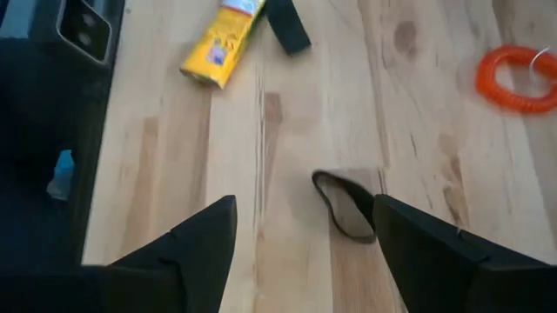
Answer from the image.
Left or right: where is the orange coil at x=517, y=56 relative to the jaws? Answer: Right
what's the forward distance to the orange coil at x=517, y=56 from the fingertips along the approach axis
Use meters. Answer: 0.110 m
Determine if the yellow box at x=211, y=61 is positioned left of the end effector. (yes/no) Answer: Yes
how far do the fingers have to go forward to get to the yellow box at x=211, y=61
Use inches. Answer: 5.1 in
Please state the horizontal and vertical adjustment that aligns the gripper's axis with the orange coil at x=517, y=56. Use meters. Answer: Right by 0.151 m / up by 0.052 m
